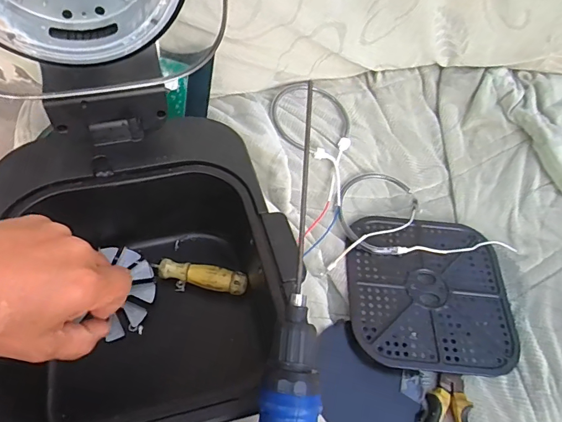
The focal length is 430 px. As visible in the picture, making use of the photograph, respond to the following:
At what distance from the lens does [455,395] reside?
52.2 cm

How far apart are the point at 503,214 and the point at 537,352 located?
20.1 cm

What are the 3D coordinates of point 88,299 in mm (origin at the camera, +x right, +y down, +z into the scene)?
(-135, 62, 291)

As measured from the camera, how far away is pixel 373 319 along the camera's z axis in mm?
561

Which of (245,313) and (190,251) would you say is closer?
(245,313)

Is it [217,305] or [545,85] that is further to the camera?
[545,85]

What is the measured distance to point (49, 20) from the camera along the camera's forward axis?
0.372 meters

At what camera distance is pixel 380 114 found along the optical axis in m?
0.691

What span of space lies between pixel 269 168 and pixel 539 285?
0.404 meters

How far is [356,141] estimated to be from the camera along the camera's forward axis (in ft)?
2.184

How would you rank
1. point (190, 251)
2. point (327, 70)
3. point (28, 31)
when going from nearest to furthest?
1. point (28, 31)
2. point (190, 251)
3. point (327, 70)

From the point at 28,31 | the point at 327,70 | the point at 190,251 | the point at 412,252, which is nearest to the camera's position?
the point at 28,31

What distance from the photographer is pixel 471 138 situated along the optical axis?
0.709m

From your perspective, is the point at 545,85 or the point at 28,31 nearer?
the point at 28,31

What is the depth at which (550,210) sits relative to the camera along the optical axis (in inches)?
25.91

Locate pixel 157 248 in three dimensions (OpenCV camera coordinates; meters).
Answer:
(-0.155, 0.047, 0.527)

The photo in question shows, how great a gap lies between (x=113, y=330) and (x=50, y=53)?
0.283 m

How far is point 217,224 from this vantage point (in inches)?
21.31

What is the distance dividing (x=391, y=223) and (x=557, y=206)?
24.5 centimetres

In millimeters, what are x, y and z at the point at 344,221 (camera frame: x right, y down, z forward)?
(91, 16, 633)

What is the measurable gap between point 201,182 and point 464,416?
0.419 metres

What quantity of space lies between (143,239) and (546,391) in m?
0.524

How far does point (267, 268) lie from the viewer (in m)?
0.397
